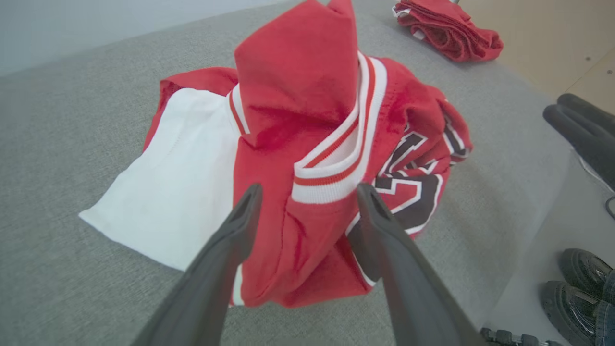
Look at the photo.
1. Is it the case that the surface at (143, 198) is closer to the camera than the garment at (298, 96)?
no
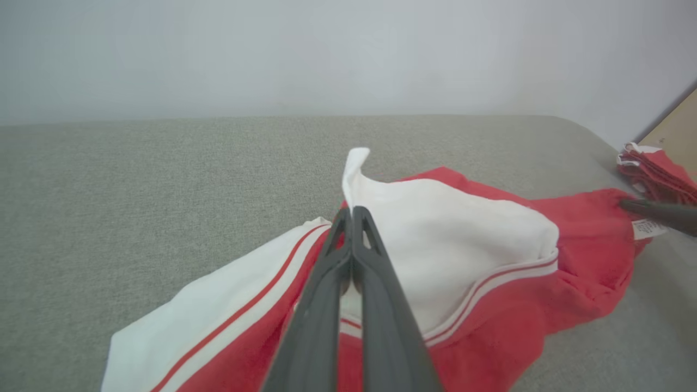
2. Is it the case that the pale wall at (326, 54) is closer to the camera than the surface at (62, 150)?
no
